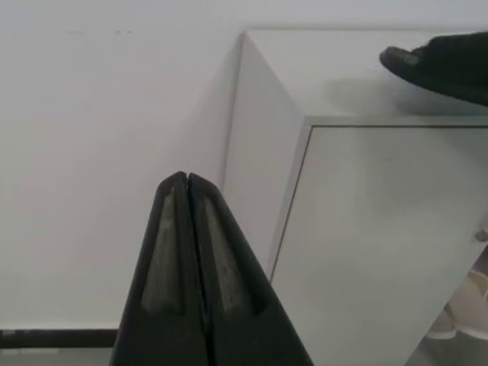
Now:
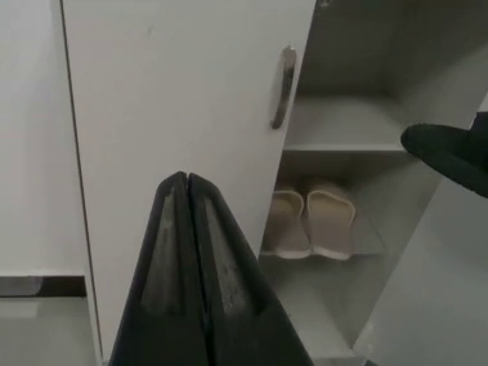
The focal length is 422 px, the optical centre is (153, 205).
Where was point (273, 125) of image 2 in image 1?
[482, 236]
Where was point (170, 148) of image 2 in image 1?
[368, 257]
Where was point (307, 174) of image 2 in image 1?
hidden
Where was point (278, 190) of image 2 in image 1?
hidden
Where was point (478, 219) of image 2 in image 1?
out of view
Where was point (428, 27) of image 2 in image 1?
out of view
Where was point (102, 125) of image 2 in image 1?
[309, 238]
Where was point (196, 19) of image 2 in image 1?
[438, 148]
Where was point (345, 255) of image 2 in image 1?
out of view
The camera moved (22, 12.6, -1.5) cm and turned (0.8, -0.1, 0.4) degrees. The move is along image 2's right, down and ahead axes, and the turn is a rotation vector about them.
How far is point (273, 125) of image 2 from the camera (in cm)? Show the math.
In image 1: (482, 236)
Lens distortion: small
With the camera's turn undone = (482, 236) rotated by (-0.8, 0.1, -0.4) degrees = (484, 240)
Disparity in x = 484 - 273 = 211 px
Pixels from centre = 484 - 153 = 331 px
Depth = (focal length · move right - pixels from centre · move ahead) / disparity = (422 · 22 - 331 · (-1.5)) / 211 = (9284 - (-496.5)) / 211 = 9780.5 / 211 = 46.4 cm
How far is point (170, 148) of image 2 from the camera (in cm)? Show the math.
In image 1: (368, 257)
Lens distortion: small
With the camera's turn undone = (368, 257) rotated by (-0.8, 0.1, -0.4) degrees = (370, 262)
Disparity in x = 370 - 170 = 200 px
Pixels from centre = 370 - 153 = 217 px
Depth = (focal length · move right - pixels from centre · move ahead) / disparity = (422 · 22 - 217 · (-1.5)) / 200 = (9284 - (-325.5)) / 200 = 9609.5 / 200 = 48.0 cm
